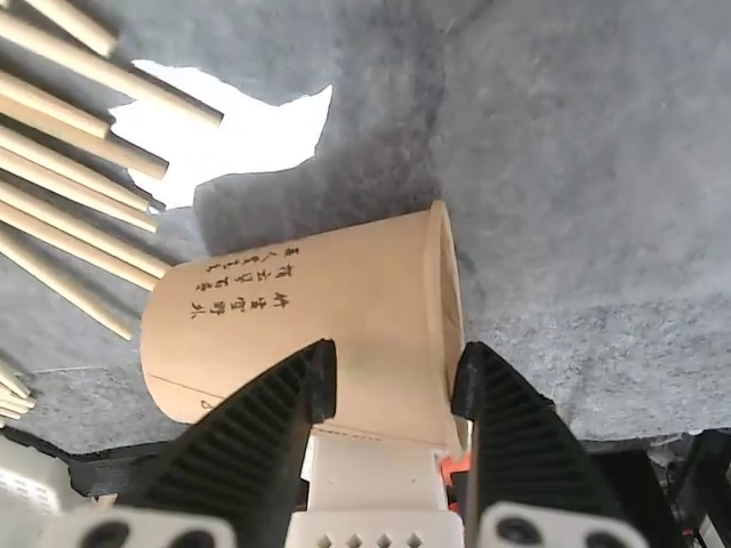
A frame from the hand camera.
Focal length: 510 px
Can you tell how far the point at x=388, y=137 is from the camera?
1) 15.5 centimetres 2) 7.6 centimetres
1) 15.5 centimetres
What's the z-distance of the point at x=360, y=43 from the camera?
1) 8.3 centimetres 2) 38.0 centimetres 3) 22.9 centimetres 4) 13.8 centimetres
4) 13.8 centimetres
Range to the point at x=113, y=465?
1) 45.2 centimetres 2) 27.5 centimetres
2) 27.5 centimetres
For this image, is the point at x=312, y=199 less than 30 centimetres away from the camera?
1) No 2) Yes
2) Yes
I'd like the distance from the camera to the point at x=523, y=352.
1) 37.0 centimetres 2) 7.5 centimetres 3) 12.8 centimetres 4) 21.8 centimetres
4) 21.8 centimetres
Would you say the point at x=54, y=48 is behind the point at x=138, y=442, depth-wise, from the camera's view?
1) No 2) Yes
1) No
The point at x=388, y=137 and the point at x=312, y=199: distance?
1) 3.3 centimetres 2) 1.8 centimetres 3) 6.0 centimetres
1) 3.3 centimetres
